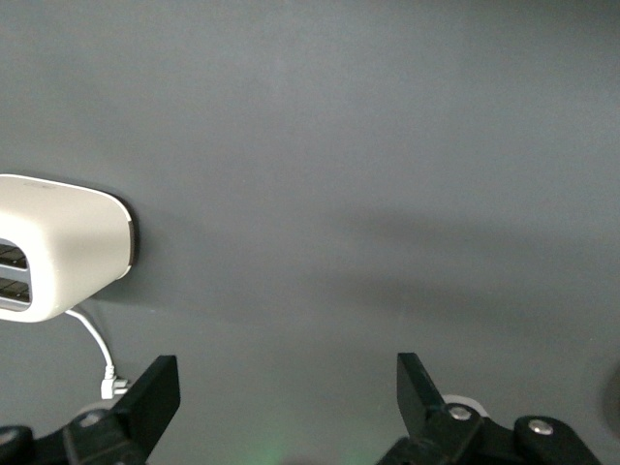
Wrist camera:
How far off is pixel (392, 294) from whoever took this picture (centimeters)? About 53.5 centimeters
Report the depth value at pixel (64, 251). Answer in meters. About 0.420 meters
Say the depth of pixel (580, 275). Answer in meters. About 0.493 meters
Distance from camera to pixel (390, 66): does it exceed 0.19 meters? Yes
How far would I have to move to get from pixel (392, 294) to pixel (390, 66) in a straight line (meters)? About 0.301 meters
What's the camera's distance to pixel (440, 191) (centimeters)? About 48.5 centimeters
